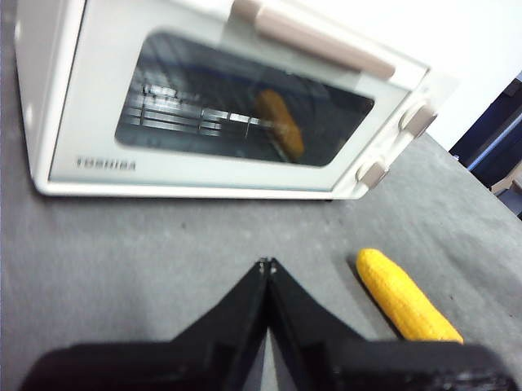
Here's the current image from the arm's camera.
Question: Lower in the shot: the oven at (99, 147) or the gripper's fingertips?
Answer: The gripper's fingertips.

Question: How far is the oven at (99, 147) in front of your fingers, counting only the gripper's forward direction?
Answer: Approx. 0.142 m.

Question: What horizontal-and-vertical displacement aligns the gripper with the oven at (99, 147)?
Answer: Left 0.115 m / up 0.014 m.

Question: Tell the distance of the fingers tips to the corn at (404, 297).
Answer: Approx. 0.287 m.

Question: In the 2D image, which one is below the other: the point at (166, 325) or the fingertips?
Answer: The point at (166, 325).

